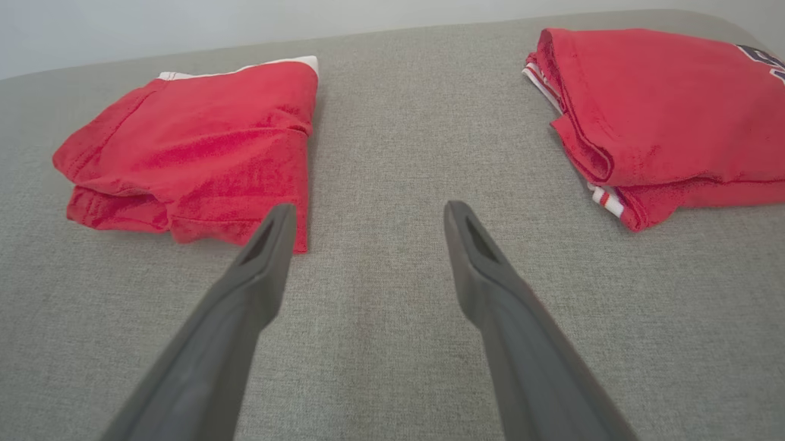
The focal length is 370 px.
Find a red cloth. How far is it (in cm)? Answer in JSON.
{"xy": [185, 161], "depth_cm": 23.0}
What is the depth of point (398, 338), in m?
0.192
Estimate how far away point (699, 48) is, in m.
0.264
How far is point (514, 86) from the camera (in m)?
0.308
